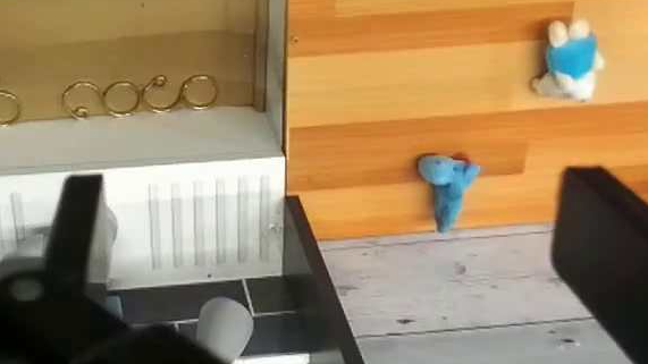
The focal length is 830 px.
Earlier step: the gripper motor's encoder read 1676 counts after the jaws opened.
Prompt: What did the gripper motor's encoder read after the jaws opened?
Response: It read 1676 counts.

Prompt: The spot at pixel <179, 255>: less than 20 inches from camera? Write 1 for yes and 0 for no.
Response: 0

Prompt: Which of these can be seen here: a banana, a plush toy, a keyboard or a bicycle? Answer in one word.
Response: Toy

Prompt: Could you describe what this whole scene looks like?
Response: Two small plush toys lie on a wood-patterned surface, next to a strip of pale, weathered-looking planks. On the left is a white structure with a grooved front, golden curled metal above it and dark tiles below. Blurry dark gripper parts reach in from both sides.

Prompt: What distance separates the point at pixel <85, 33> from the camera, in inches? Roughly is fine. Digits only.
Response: 28

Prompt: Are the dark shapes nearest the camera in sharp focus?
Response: No, the dark shapes close to the camera look blurry.

